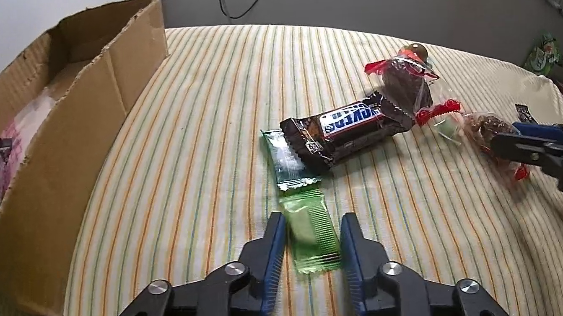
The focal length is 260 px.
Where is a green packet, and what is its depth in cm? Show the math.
Position in the image: (315, 247)
Endpoints: (292, 234), (332, 224)
Span in the image = sqrt((332 - 292)^2 + (234 - 224)^2) = 41 px
Real span ≈ 2.0 cm
Distance from the camera = focal length * real span / span in the image = 260 * 2.0 / 41 = 12.7 cm
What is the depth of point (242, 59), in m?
0.216
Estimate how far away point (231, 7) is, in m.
0.522
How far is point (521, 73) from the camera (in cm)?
31.3
